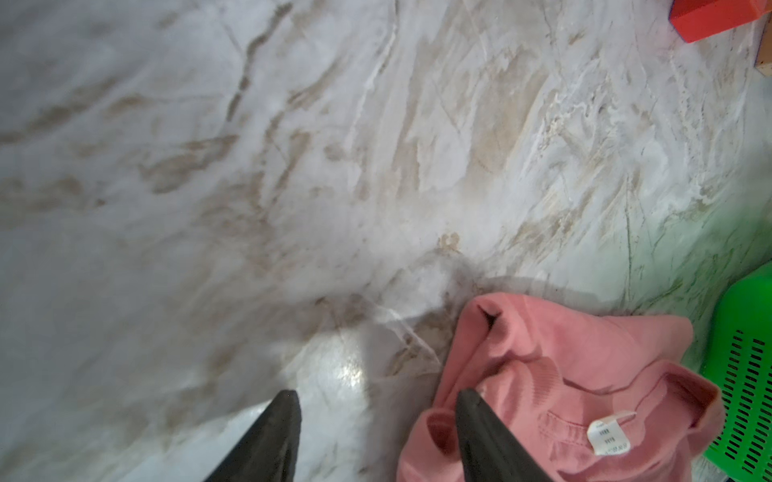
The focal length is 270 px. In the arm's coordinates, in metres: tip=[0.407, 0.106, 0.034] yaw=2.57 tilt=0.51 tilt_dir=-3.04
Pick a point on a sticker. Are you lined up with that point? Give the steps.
Sticker: at (607, 437)
Spot straight below the gripper: (362, 368)
Error right in the image: about 0.154 m
Error up in the image: about -0.072 m
Image right, in the arm's axes = (cos(yaw), sin(yaw)) = (cos(2.57), sin(2.57)) = (-0.841, 0.541)
Image up, in the arm's axes = (-sin(yaw), cos(yaw)) = (-0.541, -0.841)
Move = error right * image right + error up * image up = 0.154 * (-0.841, 0.541) + (-0.072) * (-0.541, -0.841) = (-0.091, 0.144) m
Goal = tip + move = (0.407, 0.106) + (-0.091, 0.144) = (0.316, 0.250) m
Distance to move = sqrt((-0.091)^2 + 0.144^2) = 0.170 m
Lined up (within 0.02 m)? 0.170 >= 0.02, so no
